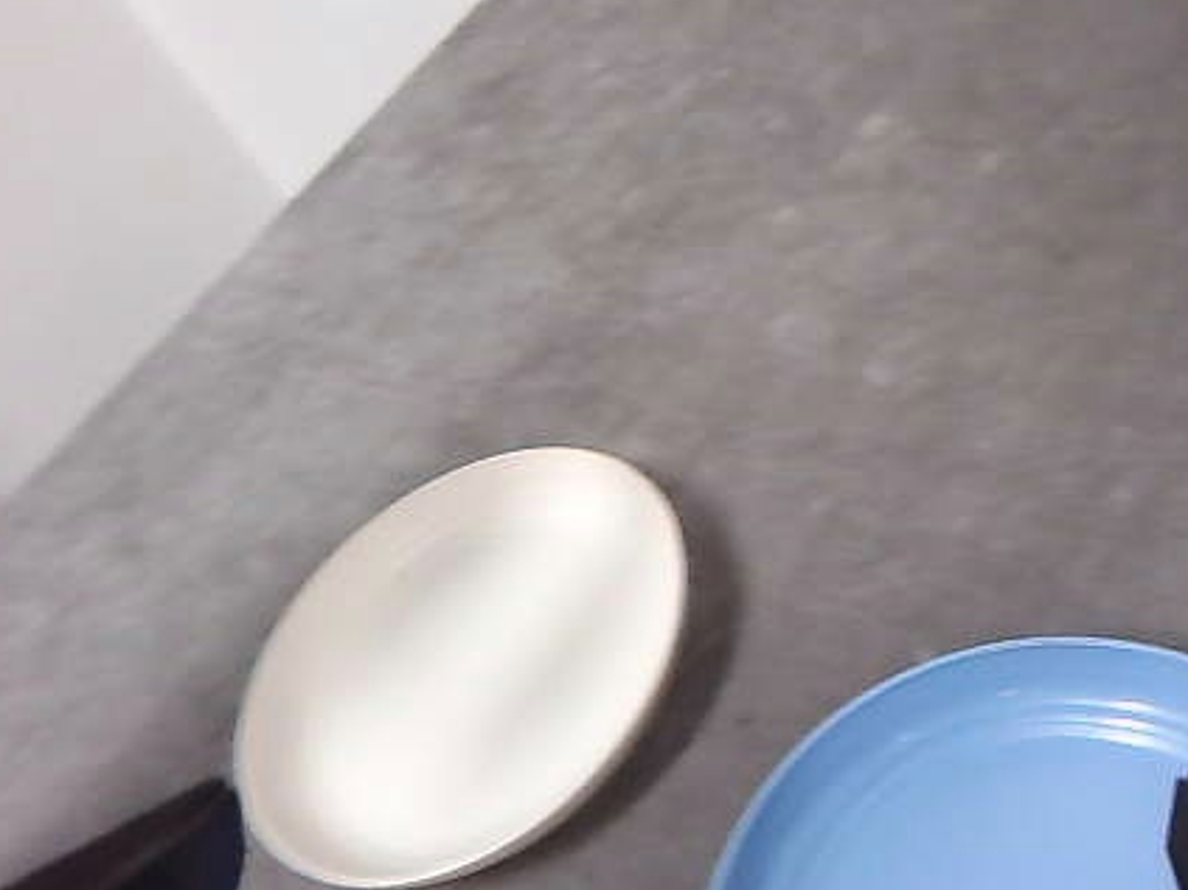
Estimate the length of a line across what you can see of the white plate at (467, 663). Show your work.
Real size ≈ 19.6 cm
Edge pixels: (278, 855), (649, 484)
Size in pixels = √((649 - 278)² + (855 - 484)²) = 525 px
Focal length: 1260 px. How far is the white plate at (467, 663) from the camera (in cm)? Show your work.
Depth = focal length × real size / size in pixels = 1260 × 19.6 / 525 = 47.0 cm
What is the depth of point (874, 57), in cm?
68.0
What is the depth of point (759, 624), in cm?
47.3
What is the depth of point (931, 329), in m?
0.533
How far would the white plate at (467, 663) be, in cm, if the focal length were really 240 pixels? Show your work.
Depth = focal length × real size / size in pixels = 240 × 19.6 / 525 = 9.0 cm
